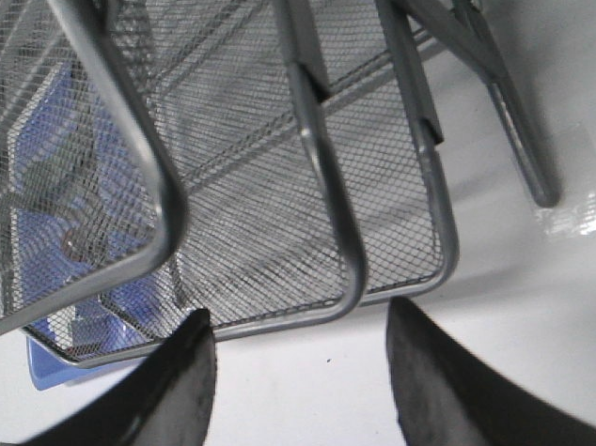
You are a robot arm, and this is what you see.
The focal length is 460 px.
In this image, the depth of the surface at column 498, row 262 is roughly 21 cm.
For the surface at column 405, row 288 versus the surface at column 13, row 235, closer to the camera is the surface at column 405, row 288.
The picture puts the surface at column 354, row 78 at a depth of 25 cm.
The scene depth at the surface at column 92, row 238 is 15 cm.
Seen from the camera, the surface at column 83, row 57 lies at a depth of 8 cm.
